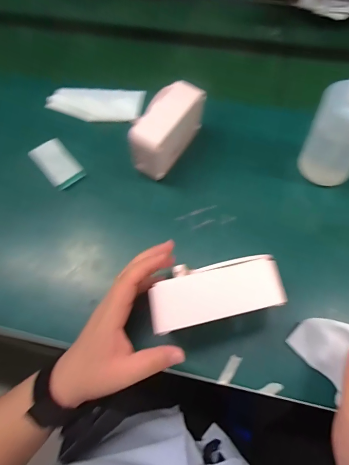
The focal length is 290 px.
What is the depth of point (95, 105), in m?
0.538
